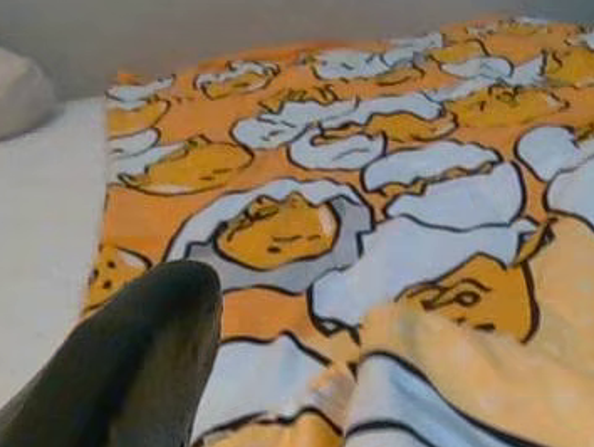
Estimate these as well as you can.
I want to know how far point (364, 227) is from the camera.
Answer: 54 cm, roughly.
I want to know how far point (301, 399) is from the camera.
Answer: 35 cm, roughly.
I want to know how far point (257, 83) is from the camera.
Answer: 98 cm, roughly.
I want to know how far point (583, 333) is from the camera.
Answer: 38 cm, roughly.
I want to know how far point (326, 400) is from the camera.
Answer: 33 cm, roughly.
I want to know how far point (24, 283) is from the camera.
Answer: 56 cm, roughly.
